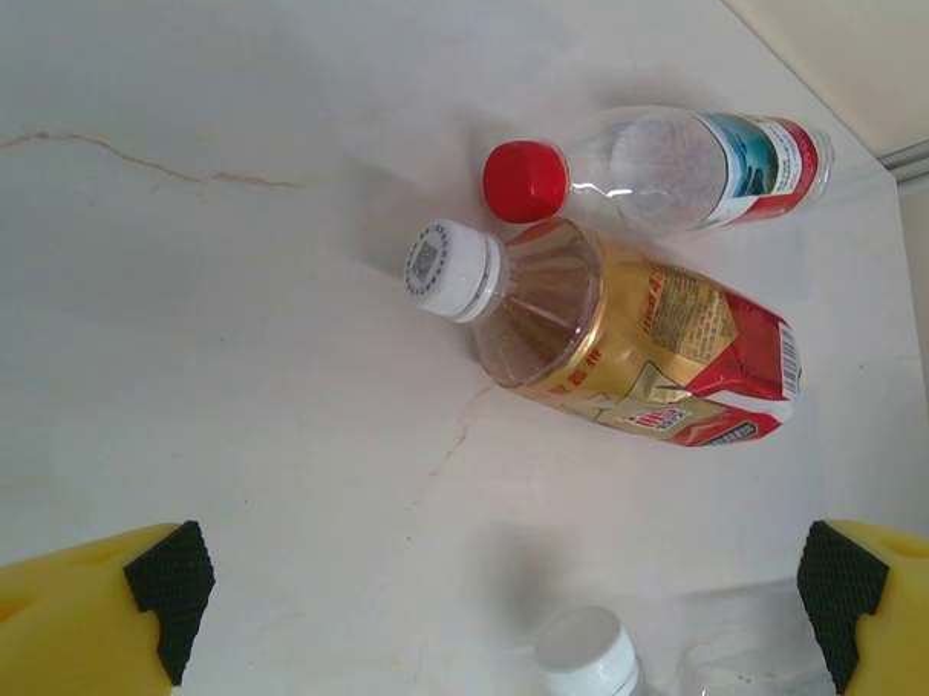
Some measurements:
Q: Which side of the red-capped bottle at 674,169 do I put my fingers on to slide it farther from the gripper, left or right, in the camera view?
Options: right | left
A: left
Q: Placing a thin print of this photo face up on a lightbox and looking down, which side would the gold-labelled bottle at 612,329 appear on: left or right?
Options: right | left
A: right
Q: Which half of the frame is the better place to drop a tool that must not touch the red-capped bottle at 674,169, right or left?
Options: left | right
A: left
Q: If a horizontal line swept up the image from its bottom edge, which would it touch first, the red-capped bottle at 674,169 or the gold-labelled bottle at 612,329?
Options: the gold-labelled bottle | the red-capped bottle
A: the gold-labelled bottle
